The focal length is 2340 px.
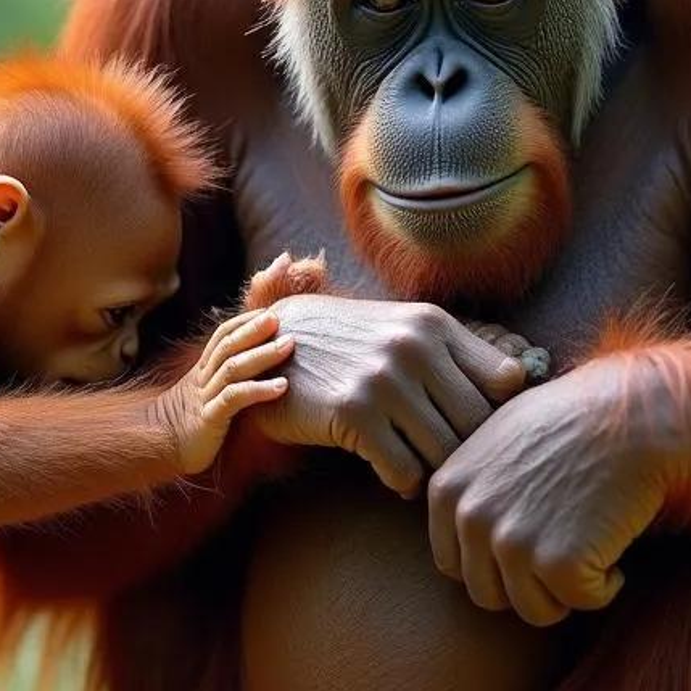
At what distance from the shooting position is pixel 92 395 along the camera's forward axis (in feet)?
13.0

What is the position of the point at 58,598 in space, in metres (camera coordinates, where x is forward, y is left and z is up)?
(4.37, 0.54, -0.47)

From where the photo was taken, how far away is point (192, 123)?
460 centimetres

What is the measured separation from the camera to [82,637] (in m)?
4.76

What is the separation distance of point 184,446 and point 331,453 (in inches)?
18.5

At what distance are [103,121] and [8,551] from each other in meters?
0.82

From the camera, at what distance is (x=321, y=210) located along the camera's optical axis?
4467 millimetres

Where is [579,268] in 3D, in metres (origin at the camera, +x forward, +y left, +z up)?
(4.19, -0.42, 0.14)

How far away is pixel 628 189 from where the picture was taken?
166 inches

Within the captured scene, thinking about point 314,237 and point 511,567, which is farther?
point 314,237

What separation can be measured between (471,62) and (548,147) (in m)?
0.20

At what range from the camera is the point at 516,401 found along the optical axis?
3.80 metres

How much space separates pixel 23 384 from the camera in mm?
4183

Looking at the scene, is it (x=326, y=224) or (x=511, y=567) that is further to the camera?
(x=326, y=224)

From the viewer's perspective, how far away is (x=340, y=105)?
4291 millimetres

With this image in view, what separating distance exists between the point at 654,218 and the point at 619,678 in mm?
875

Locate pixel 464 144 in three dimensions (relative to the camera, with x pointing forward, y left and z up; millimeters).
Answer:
(3932, -200, 337)

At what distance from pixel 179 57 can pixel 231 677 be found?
1222 mm

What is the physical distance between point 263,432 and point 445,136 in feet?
1.93

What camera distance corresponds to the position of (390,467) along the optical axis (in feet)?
12.5
